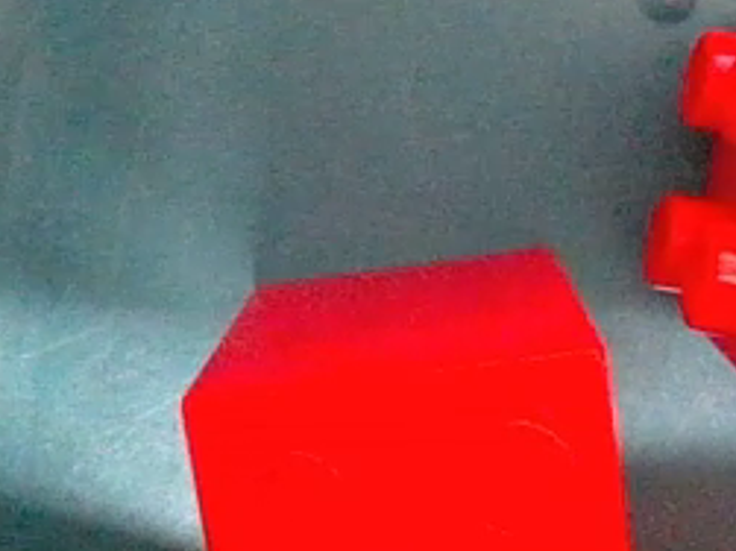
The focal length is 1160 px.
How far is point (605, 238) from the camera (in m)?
0.119
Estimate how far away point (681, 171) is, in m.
0.118
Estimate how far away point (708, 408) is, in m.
0.122
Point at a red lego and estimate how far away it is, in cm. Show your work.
Pixel: (403, 426)
Edge pixels: (205, 539), (619, 488)
Size in pixels = sqrt((619 - 205)^2 + (539 - 488)^2) = 417 px
Real size: about 3.0 cm
Depth = focal length * real size / size in pixels = 1160 * 3.0 / 417 = 8.3 cm
